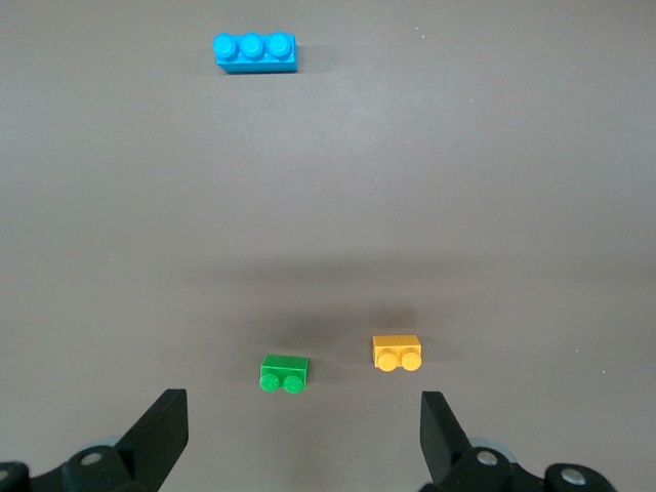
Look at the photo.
How much up or down, in end-effector terms, separates the jaws' aim from the block located at (249, 53)? No need to be exact. Answer in a sentence. Answer: The block located at (249, 53) is 0.26m up.
Horizontal alignment with the green brick requires moving which way, left or right? Tell me briefly. Answer: Left, no doubt.
How much do the fingers need to go left or right to get in line with the block located at (249, 53)? No need to be exact. Tell me briefly. Answer: Approximately 0.08m to the left.
